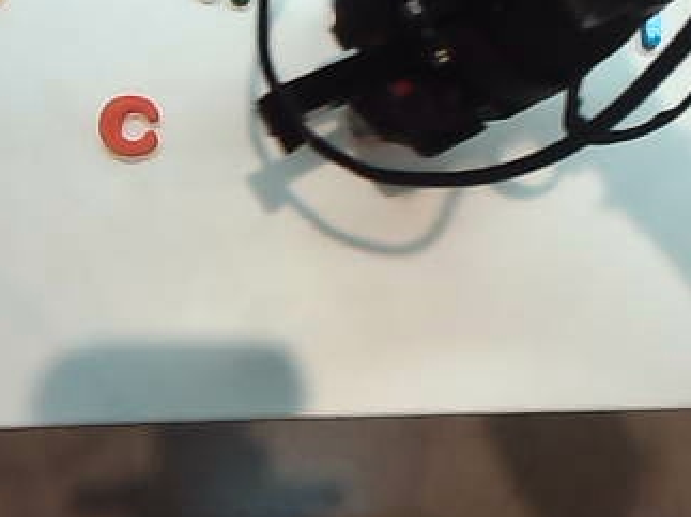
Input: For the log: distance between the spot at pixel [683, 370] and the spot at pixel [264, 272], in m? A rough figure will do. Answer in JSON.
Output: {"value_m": 0.17}
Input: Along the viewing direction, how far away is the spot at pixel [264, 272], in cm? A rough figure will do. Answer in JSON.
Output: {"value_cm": 39}
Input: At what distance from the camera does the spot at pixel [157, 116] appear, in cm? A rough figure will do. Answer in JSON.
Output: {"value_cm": 39}
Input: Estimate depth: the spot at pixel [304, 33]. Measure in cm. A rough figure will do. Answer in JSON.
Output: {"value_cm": 40}
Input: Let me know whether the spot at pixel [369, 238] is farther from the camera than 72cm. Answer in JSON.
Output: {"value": false}
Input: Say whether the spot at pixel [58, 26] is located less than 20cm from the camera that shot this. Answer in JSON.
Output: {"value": false}
